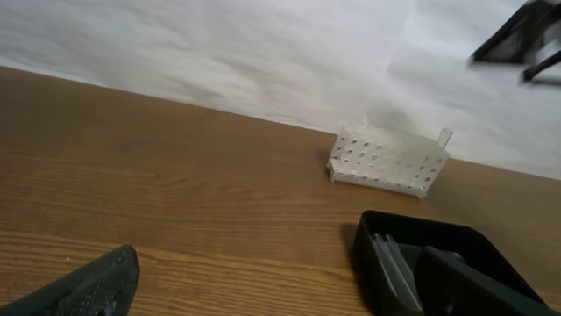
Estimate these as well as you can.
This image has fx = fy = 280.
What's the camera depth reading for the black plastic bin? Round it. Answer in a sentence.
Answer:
Looking through the camera, the black plastic bin is about 38cm away.
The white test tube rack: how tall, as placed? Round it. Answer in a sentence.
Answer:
As it sits, the white test tube rack is 9cm tall.
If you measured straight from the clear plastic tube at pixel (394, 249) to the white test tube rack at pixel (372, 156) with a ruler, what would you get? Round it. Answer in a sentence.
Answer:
Measured point to point, the clear plastic tube at pixel (394, 249) and the white test tube rack at pixel (372, 156) are 17cm apart.
